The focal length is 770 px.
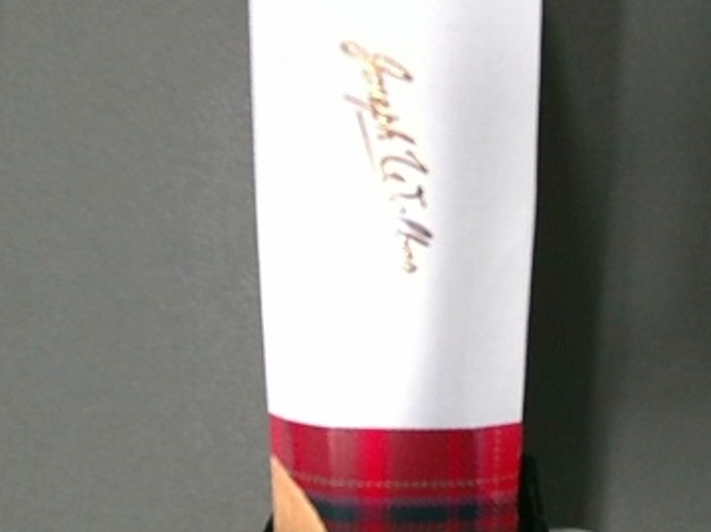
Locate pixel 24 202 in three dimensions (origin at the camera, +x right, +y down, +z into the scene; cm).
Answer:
(-8.3, -1.6, 20.9)

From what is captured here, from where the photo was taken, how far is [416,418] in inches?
4.55

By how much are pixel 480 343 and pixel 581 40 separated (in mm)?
96

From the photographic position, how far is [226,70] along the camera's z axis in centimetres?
19.2

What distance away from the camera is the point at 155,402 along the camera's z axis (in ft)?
0.695

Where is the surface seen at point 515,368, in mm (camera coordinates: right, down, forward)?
(24, 16, 115)

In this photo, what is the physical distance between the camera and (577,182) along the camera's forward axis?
181 millimetres

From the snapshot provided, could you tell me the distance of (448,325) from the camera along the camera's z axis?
113mm

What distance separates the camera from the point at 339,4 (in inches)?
4.13

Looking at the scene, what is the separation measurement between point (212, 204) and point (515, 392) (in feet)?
0.356

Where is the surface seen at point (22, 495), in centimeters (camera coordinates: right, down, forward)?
(-8.9, 6.2, 22.4)

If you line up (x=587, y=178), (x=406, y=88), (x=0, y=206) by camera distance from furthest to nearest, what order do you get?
(x=0, y=206) > (x=587, y=178) > (x=406, y=88)

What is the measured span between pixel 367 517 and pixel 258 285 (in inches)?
3.61

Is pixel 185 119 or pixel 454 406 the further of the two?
pixel 185 119

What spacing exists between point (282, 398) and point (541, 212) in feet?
0.295

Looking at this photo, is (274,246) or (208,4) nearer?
(274,246)

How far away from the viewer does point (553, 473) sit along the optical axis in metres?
0.195

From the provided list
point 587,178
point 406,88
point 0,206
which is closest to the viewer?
point 406,88

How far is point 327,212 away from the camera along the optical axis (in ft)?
0.366

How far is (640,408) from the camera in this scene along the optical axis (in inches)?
7.37

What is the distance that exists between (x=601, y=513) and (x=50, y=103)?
6.86 inches

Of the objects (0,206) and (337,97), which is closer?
(337,97)

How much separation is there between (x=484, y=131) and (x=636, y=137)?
0.281ft
